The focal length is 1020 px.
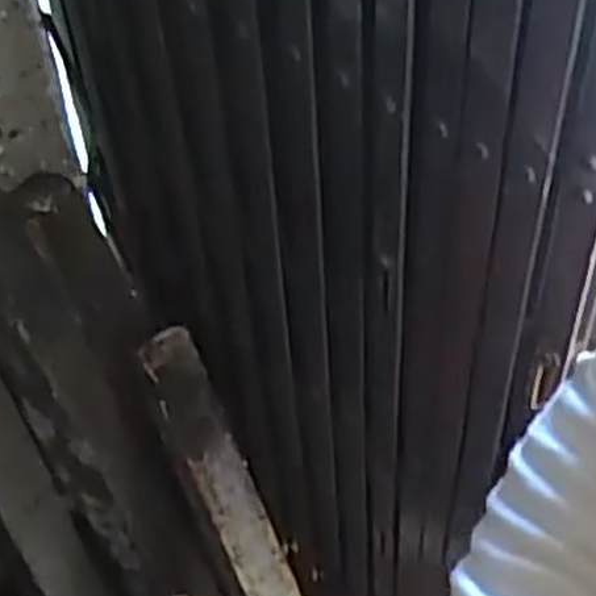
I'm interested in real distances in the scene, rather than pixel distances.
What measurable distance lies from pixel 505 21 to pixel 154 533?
75.1cm

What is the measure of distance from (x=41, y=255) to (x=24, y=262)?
19 millimetres

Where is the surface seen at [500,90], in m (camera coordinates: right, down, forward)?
(0.109, -0.112, 0.552)

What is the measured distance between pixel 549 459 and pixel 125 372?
2.457 feet

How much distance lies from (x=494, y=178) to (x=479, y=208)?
3.1 centimetres

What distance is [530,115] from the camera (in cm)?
55.9

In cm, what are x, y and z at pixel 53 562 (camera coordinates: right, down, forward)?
(-26.0, 28.0, 108.6)

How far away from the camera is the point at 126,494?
1.075m

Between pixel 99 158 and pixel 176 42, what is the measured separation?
1.169ft

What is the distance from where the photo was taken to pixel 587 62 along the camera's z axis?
0.505 metres

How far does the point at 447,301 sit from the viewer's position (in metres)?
0.716

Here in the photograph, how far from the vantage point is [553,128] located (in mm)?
558

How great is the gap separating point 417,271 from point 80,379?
1.381ft

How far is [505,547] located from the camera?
1.005 feet

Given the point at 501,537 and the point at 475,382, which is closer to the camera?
the point at 501,537

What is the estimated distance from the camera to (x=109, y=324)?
1015mm

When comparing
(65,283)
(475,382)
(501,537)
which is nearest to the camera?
(501,537)

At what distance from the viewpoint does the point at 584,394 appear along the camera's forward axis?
32.7 cm

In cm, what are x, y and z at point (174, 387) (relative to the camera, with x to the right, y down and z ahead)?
(-12.7, 9.2, 105.0)

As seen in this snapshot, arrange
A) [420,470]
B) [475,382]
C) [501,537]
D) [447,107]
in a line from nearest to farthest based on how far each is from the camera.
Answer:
1. [501,537]
2. [447,107]
3. [475,382]
4. [420,470]

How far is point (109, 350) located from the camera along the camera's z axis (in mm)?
1013

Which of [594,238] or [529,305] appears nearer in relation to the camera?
[594,238]

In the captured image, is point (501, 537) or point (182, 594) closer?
point (501, 537)
